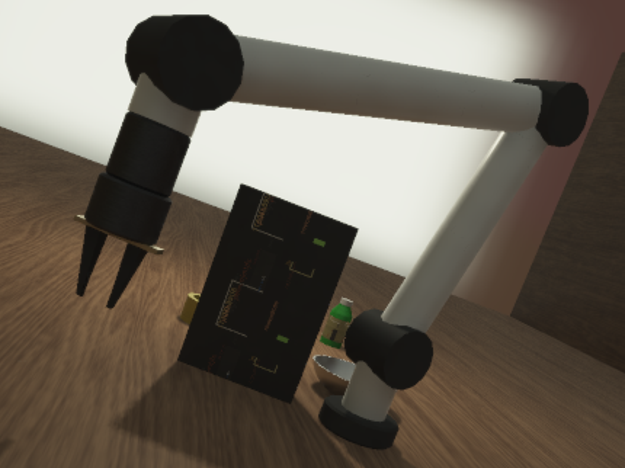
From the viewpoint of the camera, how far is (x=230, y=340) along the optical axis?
105.8 cm

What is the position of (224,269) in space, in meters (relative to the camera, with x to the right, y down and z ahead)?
(-0.134, 0.056, 1.057)

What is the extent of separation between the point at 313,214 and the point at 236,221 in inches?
4.61

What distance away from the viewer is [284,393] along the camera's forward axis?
1052 mm

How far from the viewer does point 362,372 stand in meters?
1.003

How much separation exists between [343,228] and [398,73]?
0.257 meters

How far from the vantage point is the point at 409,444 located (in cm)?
107.2

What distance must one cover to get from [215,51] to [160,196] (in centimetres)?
15.9

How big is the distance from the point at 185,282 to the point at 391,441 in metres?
0.899

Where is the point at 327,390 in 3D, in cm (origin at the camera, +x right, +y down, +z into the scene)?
(2.7, 28.1, 122.0)

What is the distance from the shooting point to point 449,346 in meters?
2.472

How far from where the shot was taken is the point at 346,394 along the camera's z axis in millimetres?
1019

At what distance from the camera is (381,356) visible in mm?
967

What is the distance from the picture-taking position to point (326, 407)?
1008 millimetres

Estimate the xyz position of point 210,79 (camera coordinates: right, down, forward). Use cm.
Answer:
(-10.4, -15.6, 73.0)

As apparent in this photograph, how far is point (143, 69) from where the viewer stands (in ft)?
2.425
